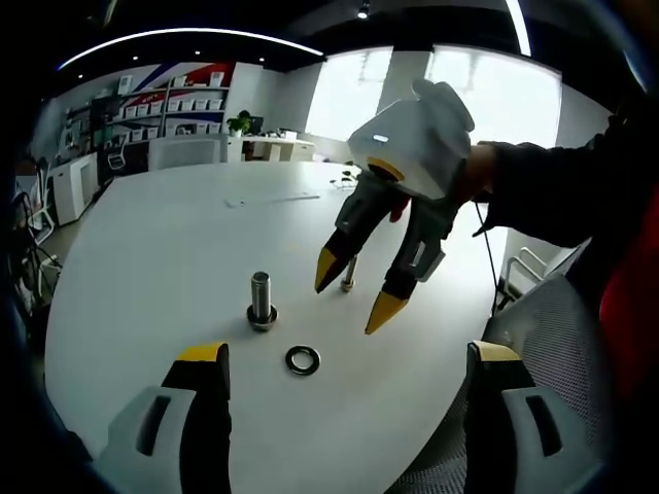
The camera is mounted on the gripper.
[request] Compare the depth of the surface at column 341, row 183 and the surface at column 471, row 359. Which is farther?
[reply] The surface at column 341, row 183.
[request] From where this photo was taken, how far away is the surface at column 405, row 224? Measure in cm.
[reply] About 66.2 centimeters.
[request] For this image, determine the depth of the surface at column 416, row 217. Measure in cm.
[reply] About 16.8 centimeters.
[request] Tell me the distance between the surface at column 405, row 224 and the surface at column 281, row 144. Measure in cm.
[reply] About 325.6 centimeters.
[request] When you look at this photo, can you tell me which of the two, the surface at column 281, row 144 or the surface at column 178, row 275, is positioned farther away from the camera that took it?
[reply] The surface at column 281, row 144.
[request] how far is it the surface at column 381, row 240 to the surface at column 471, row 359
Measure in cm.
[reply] About 43.8 centimeters.
